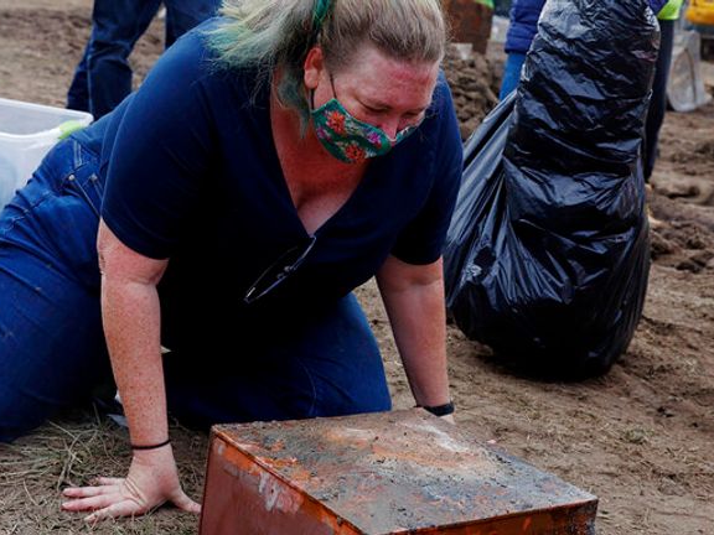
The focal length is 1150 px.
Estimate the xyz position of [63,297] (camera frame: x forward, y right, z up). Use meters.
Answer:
(2.33, -0.60, -0.06)

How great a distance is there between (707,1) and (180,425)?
10163 millimetres

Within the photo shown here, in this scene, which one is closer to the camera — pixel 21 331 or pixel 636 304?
pixel 21 331

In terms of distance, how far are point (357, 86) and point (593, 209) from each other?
1.42 metres

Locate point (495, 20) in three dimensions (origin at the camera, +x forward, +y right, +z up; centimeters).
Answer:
(1391, 166, 297)

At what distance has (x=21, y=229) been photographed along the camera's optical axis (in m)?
2.43

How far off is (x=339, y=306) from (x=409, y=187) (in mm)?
494

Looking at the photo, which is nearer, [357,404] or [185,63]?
[185,63]

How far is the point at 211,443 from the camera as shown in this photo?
6.09ft

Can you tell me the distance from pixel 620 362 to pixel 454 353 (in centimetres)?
51

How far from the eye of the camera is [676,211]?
5.75 metres

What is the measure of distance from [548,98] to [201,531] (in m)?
1.69

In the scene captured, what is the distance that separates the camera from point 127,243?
6.47 feet

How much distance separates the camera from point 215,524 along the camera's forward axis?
187cm

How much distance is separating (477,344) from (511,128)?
0.69 metres

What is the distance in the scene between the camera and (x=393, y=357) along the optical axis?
10.8 feet

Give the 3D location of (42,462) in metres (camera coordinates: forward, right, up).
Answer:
(2.33, -0.64, -0.40)

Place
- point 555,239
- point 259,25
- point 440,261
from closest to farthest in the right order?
point 259,25 < point 440,261 < point 555,239

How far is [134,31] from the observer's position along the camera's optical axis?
433 centimetres

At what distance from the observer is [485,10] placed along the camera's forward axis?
8883 mm

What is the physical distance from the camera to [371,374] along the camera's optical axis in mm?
2514

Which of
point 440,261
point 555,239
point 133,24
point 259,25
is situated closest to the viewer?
point 259,25

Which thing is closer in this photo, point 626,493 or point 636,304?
point 626,493
